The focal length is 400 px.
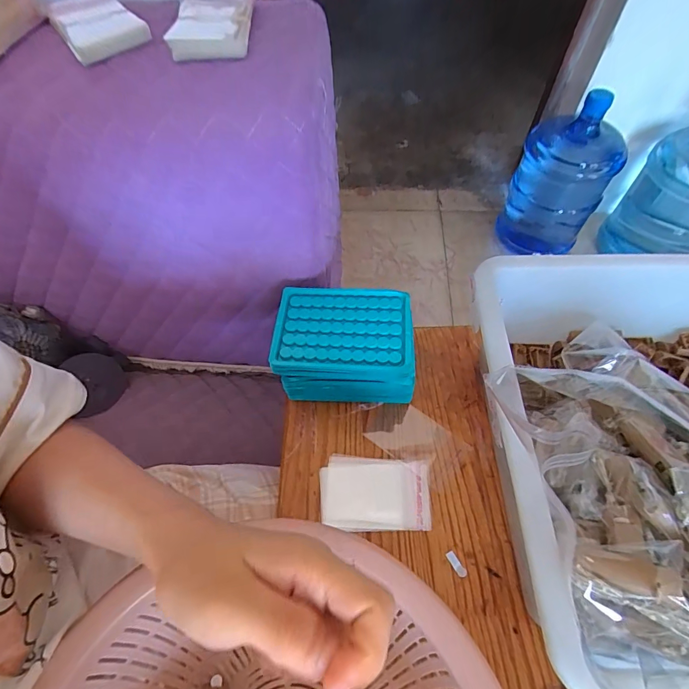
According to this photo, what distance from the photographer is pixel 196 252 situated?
417 millimetres

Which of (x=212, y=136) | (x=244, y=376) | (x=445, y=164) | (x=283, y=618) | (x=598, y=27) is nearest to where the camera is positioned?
(x=283, y=618)

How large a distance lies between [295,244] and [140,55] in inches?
8.00

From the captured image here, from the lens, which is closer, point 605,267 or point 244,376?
point 605,267

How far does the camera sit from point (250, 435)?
1.710 feet

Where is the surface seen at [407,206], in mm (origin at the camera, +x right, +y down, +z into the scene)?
(209, -458, 1323)

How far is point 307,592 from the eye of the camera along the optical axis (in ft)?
0.518

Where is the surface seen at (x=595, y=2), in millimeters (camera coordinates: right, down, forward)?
(534, -726, 846)

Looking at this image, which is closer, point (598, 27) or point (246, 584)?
point (246, 584)

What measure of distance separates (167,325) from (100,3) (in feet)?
1.051

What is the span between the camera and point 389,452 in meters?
0.404

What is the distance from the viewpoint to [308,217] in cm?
39.0

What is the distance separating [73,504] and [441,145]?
1.576 m

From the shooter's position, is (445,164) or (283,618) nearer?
(283,618)

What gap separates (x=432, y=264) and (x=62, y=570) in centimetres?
111.1

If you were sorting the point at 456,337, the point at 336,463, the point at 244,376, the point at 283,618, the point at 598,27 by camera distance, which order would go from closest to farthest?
the point at 283,618 < the point at 336,463 < the point at 456,337 < the point at 244,376 < the point at 598,27

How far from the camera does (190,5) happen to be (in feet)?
1.203

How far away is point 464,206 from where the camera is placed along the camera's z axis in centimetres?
131.9

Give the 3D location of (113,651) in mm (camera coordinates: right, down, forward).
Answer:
(-151, 200, 260)

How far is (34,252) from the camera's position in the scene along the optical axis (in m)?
0.421

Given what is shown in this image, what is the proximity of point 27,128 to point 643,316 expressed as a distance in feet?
1.941

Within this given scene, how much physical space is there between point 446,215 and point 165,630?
128.3cm

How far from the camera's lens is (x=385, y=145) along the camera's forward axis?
1.474m
